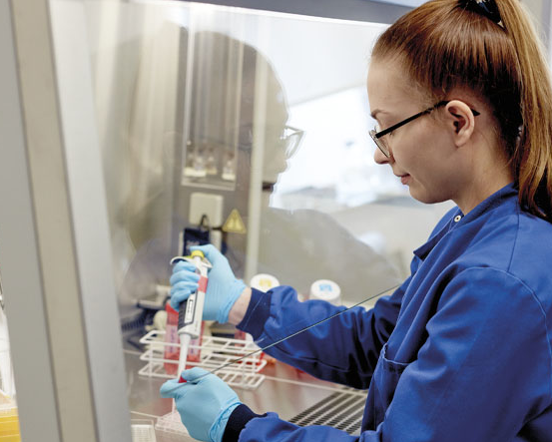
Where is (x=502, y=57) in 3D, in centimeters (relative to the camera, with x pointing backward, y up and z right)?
(-105, 23, 32)

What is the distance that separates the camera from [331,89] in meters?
1.64

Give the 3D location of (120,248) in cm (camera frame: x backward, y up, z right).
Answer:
(-99, -4, -20)

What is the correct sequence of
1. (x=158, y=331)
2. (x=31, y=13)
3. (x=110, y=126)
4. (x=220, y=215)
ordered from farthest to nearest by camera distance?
(x=220, y=215) > (x=158, y=331) > (x=110, y=126) > (x=31, y=13)

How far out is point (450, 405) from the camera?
3.08 feet

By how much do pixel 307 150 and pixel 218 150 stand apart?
30cm

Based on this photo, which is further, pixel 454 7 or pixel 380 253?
pixel 380 253

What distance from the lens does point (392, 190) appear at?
6.38ft

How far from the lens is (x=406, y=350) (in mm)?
1079

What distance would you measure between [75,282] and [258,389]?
845 millimetres

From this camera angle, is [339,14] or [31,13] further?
[339,14]

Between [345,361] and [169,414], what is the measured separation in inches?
13.6

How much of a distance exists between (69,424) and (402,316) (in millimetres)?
522

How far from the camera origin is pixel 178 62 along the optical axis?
69.3 inches

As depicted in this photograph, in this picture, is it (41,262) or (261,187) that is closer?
(41,262)

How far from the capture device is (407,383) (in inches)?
38.5

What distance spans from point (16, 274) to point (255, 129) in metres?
0.74

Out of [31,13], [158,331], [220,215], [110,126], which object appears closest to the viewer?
[31,13]

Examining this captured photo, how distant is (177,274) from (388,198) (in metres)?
0.84

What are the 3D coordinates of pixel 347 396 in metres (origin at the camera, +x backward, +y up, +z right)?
(-1.72, -0.40, 0.16)

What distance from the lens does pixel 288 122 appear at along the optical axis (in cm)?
152

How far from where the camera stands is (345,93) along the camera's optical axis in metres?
1.69

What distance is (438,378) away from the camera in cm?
94
